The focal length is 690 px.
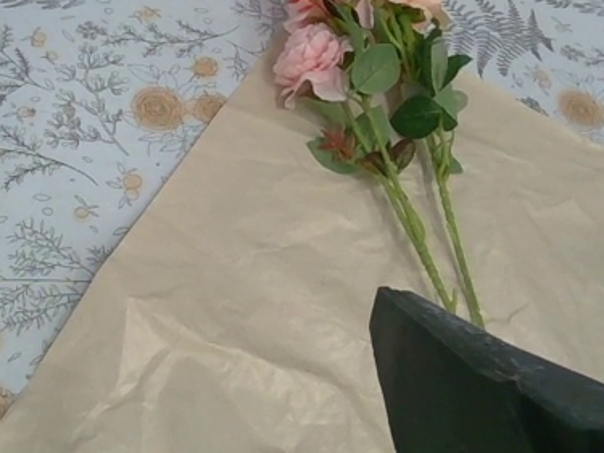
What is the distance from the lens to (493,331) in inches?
19.47

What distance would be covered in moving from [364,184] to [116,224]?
7.23 inches

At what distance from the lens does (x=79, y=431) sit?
0.386m

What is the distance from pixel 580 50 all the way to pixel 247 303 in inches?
15.97

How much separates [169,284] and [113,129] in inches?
4.93

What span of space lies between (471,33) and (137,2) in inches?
11.42

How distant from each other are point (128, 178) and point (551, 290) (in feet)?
1.016

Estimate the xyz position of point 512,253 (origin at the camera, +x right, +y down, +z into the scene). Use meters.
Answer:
(0.149, 0.020, 0.528)

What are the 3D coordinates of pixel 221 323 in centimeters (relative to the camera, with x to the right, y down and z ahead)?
(-5.2, 6.1, 43.6)

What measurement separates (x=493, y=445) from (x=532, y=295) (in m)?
0.442

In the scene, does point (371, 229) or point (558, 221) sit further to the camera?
point (558, 221)

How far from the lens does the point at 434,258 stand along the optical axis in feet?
1.664

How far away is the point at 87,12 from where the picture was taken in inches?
20.52

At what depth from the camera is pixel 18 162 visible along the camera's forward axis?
1.471 feet

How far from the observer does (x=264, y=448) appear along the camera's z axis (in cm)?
40.6

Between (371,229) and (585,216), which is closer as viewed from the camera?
(371,229)

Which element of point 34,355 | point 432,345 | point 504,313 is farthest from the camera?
point 504,313

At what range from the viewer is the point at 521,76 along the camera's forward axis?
2.036ft

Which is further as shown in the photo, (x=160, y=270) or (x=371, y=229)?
(x=371, y=229)

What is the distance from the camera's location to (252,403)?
0.418 m

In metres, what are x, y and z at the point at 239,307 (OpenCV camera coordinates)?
(-0.042, 0.052, 0.446)

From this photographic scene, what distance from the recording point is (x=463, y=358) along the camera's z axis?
0.105m

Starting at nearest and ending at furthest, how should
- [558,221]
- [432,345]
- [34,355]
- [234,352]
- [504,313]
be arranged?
[432,345] < [34,355] < [234,352] < [504,313] < [558,221]
